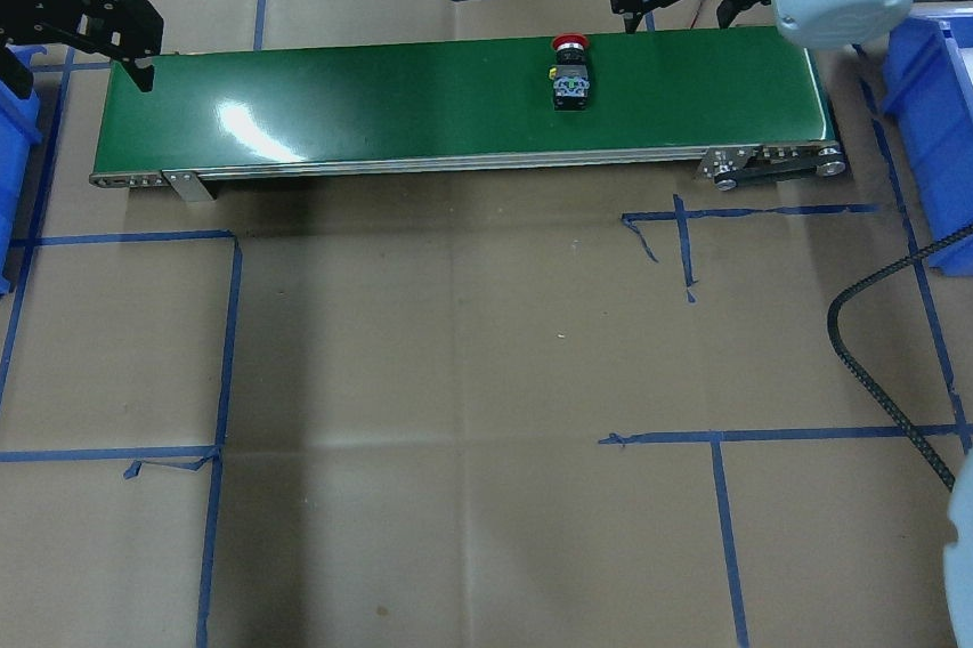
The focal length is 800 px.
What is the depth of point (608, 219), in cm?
87.8
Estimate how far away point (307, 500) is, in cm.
77.3
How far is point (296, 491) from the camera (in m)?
0.778
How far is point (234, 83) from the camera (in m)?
0.900
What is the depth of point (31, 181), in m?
0.936
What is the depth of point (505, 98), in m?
0.871
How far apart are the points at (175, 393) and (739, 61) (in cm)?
70.0
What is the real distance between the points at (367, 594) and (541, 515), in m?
0.177
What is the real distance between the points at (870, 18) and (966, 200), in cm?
42.5
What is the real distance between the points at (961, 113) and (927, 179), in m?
0.094
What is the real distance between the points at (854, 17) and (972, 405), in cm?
50.9
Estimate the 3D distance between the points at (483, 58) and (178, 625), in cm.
64.8
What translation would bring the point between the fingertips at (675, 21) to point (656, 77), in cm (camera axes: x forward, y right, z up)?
10.1, 0.9, -3.4
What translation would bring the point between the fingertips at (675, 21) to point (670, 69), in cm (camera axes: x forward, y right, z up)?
10.2, 2.4, -2.5
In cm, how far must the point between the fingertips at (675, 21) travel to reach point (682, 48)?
11.8
